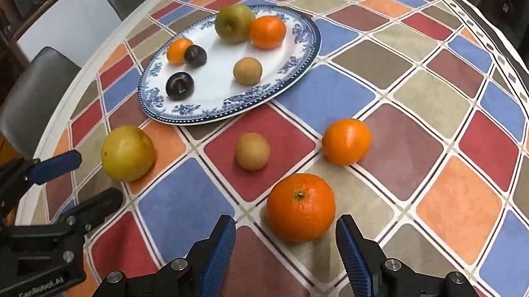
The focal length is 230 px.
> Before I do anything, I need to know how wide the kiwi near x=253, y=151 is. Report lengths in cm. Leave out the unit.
2.4
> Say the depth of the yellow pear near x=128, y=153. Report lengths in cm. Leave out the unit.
14.7
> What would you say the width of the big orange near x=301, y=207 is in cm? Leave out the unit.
4.0
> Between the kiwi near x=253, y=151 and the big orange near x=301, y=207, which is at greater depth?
kiwi
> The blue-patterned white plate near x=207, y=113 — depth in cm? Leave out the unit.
18.4
